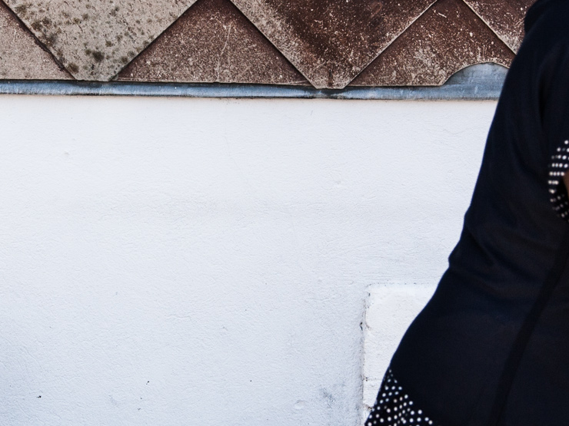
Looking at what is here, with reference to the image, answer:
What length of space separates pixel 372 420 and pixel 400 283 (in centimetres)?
132

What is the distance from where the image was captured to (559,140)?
1815 mm

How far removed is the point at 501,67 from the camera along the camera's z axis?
335 centimetres

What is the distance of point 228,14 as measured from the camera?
128 inches

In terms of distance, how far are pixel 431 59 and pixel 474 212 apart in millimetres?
1372

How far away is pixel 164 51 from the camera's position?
3253mm

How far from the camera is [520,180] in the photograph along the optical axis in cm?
189

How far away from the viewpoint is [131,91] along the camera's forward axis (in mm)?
3249

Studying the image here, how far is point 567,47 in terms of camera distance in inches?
72.0

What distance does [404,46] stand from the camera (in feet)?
10.9

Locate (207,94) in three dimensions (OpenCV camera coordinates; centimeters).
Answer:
(-20, -30, 327)

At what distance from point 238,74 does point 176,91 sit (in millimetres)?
166

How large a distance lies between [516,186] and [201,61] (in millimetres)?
1507

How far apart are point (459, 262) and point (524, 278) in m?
0.14

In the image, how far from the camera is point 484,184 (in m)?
1.99

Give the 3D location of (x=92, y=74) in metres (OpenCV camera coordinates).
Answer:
(-0.49, -0.36, 3.24)

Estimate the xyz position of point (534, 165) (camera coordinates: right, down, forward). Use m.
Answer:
(0.35, -0.07, 1.87)
